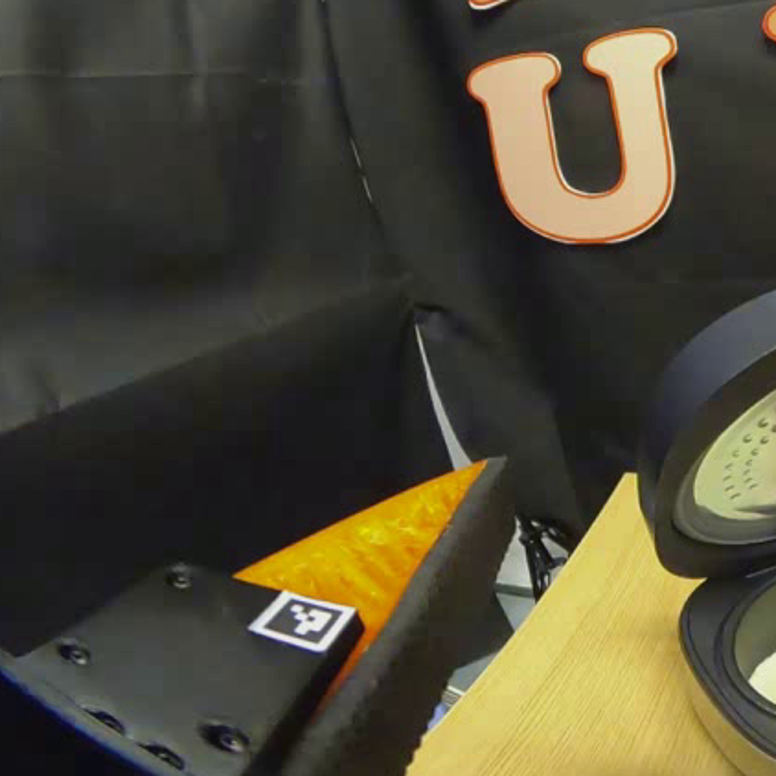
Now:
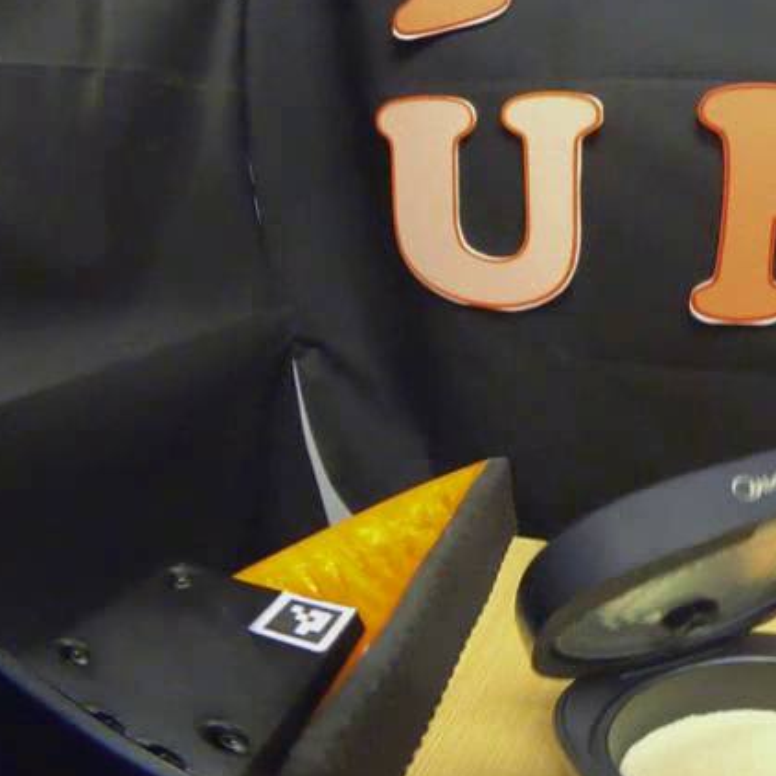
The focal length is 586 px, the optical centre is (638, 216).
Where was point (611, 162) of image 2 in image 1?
[691, 87]
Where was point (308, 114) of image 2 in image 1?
[400, 94]
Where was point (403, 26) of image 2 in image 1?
out of view
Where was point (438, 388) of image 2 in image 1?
[556, 332]
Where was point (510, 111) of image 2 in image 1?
[590, 55]
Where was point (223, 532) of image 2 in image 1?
[353, 494]
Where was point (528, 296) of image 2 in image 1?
[632, 225]
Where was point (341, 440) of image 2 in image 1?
[465, 396]
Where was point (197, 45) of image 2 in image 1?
[285, 43]
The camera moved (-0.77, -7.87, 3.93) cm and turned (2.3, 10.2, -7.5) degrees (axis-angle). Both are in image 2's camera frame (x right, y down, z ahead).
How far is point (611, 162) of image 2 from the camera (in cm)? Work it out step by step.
Same point in image 1: (691, 87)
Lens distortion: too large to triangulate
Estimated depth ≈ 67.4 cm
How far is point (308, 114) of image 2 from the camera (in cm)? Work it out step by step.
Same point in image 1: (400, 94)
Lens distortion: too large to triangulate
Estimated depth ≈ 76.0 cm
